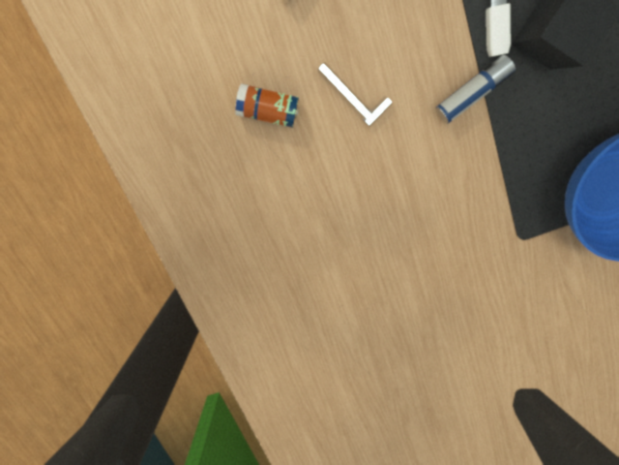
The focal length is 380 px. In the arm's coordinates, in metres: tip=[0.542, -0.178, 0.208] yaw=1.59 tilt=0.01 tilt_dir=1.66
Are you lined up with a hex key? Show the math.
Hex key: pixel (353, 98)
Spot straight below the gripper: (311, 182)
Gap right in the image ≈ 0.037 m
Gap up in the image ≈ 0.074 m
Image right, in the arm's axes = (cos(yaw), sin(yaw)) = (cos(1.59), sin(1.59)) = (-0.019, 1.000)
Image up, in the arm's axes = (-sin(yaw), cos(yaw)) = (-1.000, -0.019)
Move = gap right * image right + gap up * image up = 0.037 * (-0.019, 1.000) + 0.074 * (-1.000, -0.019) = (-0.075, 0.036) m
New position = tip + move = (0.542, -0.178) + (-0.075, 0.036) = (0.467, -0.142) m
Length of the move = sqrt((-0.075)^2 + 0.036^2) = 0.083 m
Lined up (within 0.02 m)? 0.083 >= 0.02, so no
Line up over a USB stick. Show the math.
USB stick: pixel (498, 27)
Spot straight below the gripper: (311, 182)
Gap right in the image ≈ 0.152 m
Gap up in the image ≈ 0.127 m
Image right, in the arm's axes = (cos(yaw), sin(yaw)) = (cos(1.59), sin(1.59)) = (-0.019, 1.000)
Image up, in the arm's axes = (-sin(yaw), cos(yaw)) = (-1.000, -0.019)
Move = gap right * image right + gap up * image up = 0.152 * (-0.019, 1.000) + 0.127 * (-1.000, -0.019) = (-0.130, 0.150) m
New position = tip + move = (0.542, -0.178) + (-0.130, 0.150) = (0.412, -0.028) m
Length of the move = sqrt((-0.130)^2 + 0.150^2) = 0.198 m
Lined up before moving (within 0.02 m)? 0.198 >= 0.02, so no
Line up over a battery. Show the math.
Battery: pixel (266, 106)
Spot straight below the gripper: (311, 182)
Gap right in the image ≈ -0.037 m
Gap up in the image ≈ 0.071 m
Image right, in the arm's axes = (cos(yaw), sin(yaw)) = (cos(1.59), sin(1.59)) = (-0.019, 1.000)
Image up, in the arm's axes = (-sin(yaw), cos(yaw)) = (-1.000, -0.019)
Move = gap right * image right + gap up * image up = -0.037 * (-0.019, 1.000) + 0.071 * (-1.000, -0.019) = (-0.070, -0.038) m
New position = tip + move = (0.542, -0.178) + (-0.070, -0.038) = (0.472, -0.216) m
Length of the move = sqrt((-0.070)^2 + (-0.038)^2) = 0.080 m
Lined up before moving (within 0.02 m)? 0.080 >= 0.02, so no
